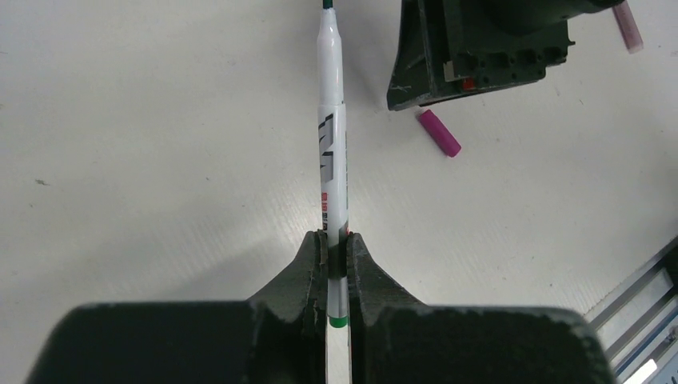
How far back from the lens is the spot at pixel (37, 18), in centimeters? 20.5 centimeters, roughly.
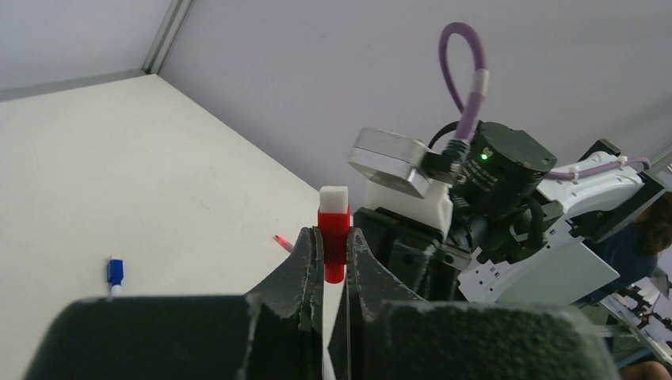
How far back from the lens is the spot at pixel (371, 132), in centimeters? 19.9 centimeters, roughly.
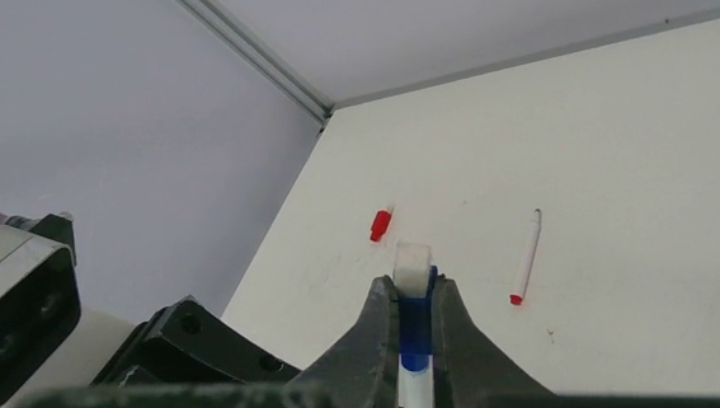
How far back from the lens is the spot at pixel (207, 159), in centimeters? 81.6 centimeters, roughly.
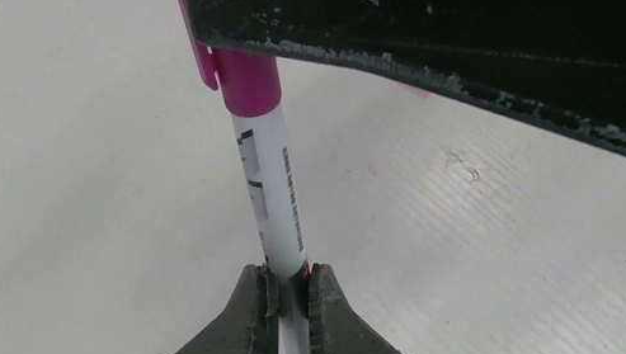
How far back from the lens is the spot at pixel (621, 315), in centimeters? 26.8 centimeters, roughly.
